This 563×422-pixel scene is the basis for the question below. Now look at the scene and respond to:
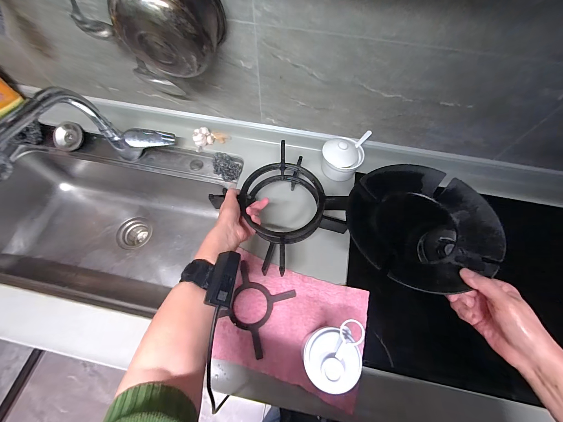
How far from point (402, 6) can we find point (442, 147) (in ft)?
1.075

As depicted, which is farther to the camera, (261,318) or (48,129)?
(48,129)

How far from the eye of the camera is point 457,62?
1.341ft

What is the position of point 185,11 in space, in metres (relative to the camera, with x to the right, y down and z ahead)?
(-0.138, -0.285, 0.340)

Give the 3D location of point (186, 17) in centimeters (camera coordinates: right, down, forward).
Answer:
(-13.8, -28.1, 34.4)

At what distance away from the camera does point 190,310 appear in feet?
0.958

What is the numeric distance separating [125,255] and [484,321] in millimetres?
818

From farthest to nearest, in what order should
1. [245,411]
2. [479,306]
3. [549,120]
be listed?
[245,411] > [549,120] > [479,306]

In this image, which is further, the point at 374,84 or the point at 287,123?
the point at 287,123

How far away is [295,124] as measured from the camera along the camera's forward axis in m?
0.601

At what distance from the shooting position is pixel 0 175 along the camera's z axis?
379mm

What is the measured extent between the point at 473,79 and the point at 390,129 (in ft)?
0.544

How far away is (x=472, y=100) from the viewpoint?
461 mm

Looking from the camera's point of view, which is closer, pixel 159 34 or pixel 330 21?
pixel 159 34

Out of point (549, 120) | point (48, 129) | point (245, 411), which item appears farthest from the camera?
point (245, 411)

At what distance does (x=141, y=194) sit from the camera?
776 millimetres

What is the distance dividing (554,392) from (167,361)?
0.404 meters

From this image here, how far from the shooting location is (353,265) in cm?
50.6

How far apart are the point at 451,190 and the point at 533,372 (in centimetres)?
25.1

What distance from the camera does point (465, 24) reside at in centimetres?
36.5

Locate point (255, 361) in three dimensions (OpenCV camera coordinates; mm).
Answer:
(-47, 273, 430)

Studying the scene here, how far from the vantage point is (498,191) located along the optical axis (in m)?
0.739

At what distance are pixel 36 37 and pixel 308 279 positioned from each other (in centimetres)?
79.3
